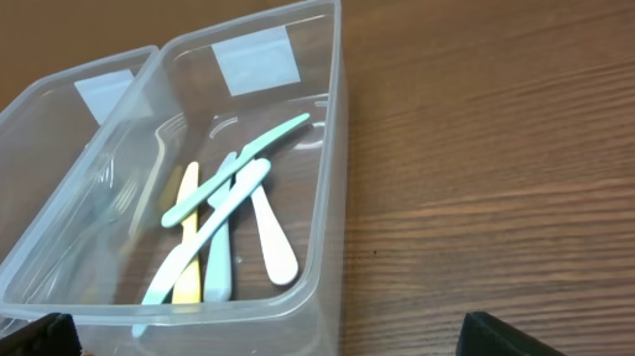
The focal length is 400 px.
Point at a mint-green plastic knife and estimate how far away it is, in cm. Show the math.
Position in the image: (177, 213)
Endpoints: (162, 223), (297, 116)
Size in the image = sqrt((297 - 162)**2 + (223 - 116)**2) = 172 px
True size ~ 16.4 cm
Distance = focal length * true size / size in the image = 400 * 16.4 / 172 = 38.1 cm
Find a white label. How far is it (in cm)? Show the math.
Position in the image: (255, 56)
Endpoints: (221, 72), (293, 52)
Size in the image = sqrt((293 - 221)**2 + (72 - 52)**2) = 75 px
True size ~ 8.1 cm
Distance = focal length * true size / size in the image = 400 * 8.1 / 75 = 43.2 cm
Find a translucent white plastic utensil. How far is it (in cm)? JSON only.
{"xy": [170, 271], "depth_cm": 30.7}
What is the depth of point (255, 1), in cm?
56.7
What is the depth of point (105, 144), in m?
0.313
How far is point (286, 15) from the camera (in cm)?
38.4
